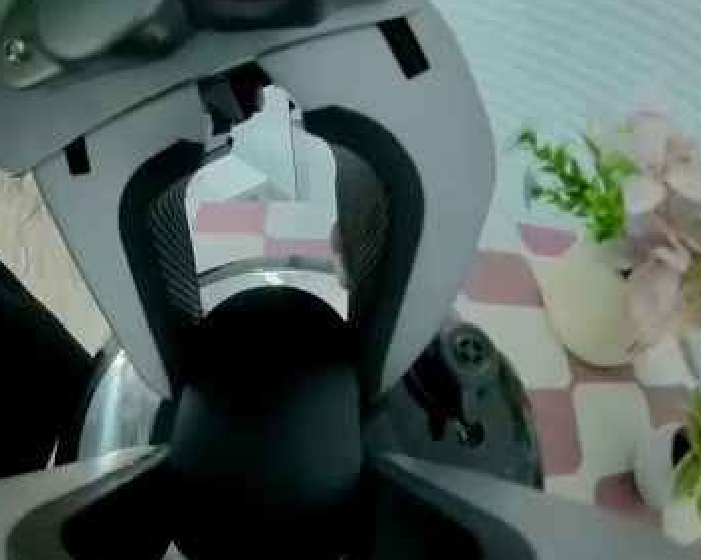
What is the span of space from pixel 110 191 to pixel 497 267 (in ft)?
0.993

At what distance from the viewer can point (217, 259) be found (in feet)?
0.870

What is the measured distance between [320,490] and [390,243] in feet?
0.237

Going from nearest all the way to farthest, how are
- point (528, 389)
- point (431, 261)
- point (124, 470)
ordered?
point (124, 470) < point (431, 261) < point (528, 389)

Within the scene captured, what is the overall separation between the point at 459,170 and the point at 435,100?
0.019m

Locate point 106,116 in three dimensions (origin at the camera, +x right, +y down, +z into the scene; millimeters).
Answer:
(-60, -45, 58)

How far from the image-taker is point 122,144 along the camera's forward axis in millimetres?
63

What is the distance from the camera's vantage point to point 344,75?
69 mm

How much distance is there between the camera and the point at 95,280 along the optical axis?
3.03 inches

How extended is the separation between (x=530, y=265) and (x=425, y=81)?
27.5 centimetres

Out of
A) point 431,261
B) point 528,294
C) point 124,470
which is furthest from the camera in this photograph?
point 528,294

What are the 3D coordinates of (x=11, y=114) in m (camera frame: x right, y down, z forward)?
(-0.090, -0.051, 0.046)

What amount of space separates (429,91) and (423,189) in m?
0.025

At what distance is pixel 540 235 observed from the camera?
0.328m

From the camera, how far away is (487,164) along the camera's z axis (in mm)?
83

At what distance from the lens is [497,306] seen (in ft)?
0.859

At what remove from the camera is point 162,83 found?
59 mm

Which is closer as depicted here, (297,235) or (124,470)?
(124,470)

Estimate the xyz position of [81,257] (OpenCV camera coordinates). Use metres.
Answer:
(-0.084, -0.009, 0.073)

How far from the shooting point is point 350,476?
0.071m

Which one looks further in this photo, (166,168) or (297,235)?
(297,235)

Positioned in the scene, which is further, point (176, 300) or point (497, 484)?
point (176, 300)
